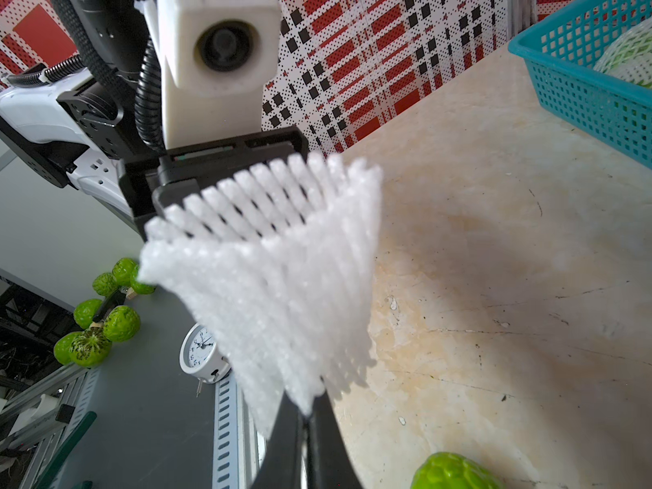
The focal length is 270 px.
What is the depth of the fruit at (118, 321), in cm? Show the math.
Actual size ≈ 6.8 cm
Edges: (110, 313), (133, 336)
Size in the image = √((133 − 110)² + (336 − 313)²) = 33 px
Depth = focal length × actual size ÷ size in the image = 270 × 6.8 ÷ 33 = 55.6 cm
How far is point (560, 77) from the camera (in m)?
0.353
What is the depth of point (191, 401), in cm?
43.5
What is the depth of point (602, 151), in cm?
34.9
